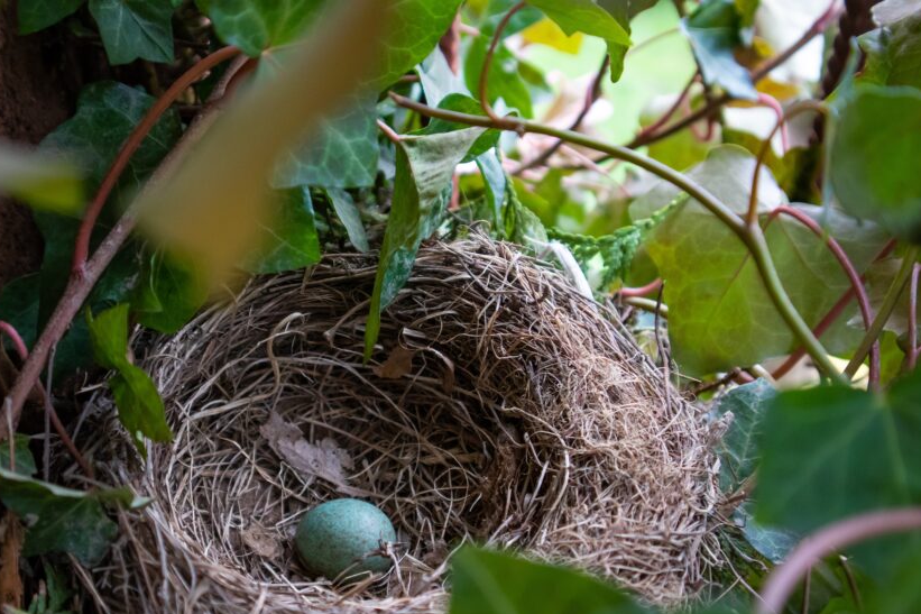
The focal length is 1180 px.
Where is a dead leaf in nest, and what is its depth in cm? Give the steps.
Position in the image: (309, 451)
Edges: (263, 424), (359, 492)
Apparent span = sqrt((359 - 263)^2 + (492 - 424)^2) = 118 px
Real span: about 3.9 cm
Depth = focal length * real span / apparent span = 1180 * 3.9 / 118 = 39.0 cm
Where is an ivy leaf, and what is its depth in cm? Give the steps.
Position in the image: (730, 275)
Edges: (655, 264), (862, 271)
Apparent span = sqrt((862 - 655)^2 + (271 - 264)^2) = 207 px
Real span: about 5.9 cm
Depth = focal length * real span / apparent span = 1180 * 5.9 / 207 = 33.6 cm
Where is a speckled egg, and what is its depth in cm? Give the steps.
Position in the image: (343, 539)
Edges: (296, 540), (395, 537)
Apparent span = sqrt((395 - 296)^2 + (540 - 537)^2) = 99 px
Real span: about 3.0 cm
Depth = focal length * real span / apparent span = 1180 * 3.0 / 99 = 35.8 cm
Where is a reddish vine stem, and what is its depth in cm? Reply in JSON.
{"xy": [94, 262], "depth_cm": 28.4}
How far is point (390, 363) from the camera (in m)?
0.371
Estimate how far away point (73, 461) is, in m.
0.304
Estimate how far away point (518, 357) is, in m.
0.353
